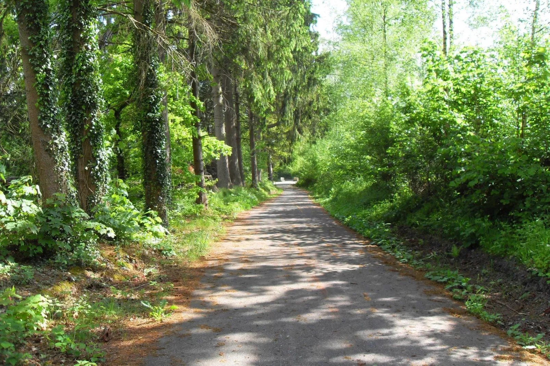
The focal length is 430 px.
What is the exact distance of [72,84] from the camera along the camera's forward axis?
8.64 metres

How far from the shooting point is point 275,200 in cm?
3253

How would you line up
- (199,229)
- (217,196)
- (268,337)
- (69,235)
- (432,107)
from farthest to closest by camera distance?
(217,196) > (199,229) > (432,107) > (69,235) > (268,337)

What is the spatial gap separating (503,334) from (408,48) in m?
23.9

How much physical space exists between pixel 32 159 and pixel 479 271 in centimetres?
1093

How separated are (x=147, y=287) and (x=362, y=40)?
91.5ft

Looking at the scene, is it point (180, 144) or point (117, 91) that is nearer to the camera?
point (117, 91)

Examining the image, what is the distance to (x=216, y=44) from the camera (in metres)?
12.3

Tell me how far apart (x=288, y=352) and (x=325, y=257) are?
17.6 ft

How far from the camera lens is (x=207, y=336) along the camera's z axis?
5.05 m

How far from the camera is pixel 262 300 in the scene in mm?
6480

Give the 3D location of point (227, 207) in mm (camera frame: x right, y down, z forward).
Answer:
(-2232, 1160, 20203)

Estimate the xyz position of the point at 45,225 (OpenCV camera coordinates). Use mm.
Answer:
(-3762, 698, 7074)

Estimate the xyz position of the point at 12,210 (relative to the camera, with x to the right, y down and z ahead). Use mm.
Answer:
(-3950, 415, 6516)

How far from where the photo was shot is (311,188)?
167 ft

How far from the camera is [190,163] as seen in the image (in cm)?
2170

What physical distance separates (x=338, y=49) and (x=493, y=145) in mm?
27825

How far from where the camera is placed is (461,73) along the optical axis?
10922mm

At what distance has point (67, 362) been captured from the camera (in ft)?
14.1

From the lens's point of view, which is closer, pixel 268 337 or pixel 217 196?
pixel 268 337

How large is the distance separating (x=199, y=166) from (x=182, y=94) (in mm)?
3164

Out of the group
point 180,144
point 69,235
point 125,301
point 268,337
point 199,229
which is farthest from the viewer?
point 180,144
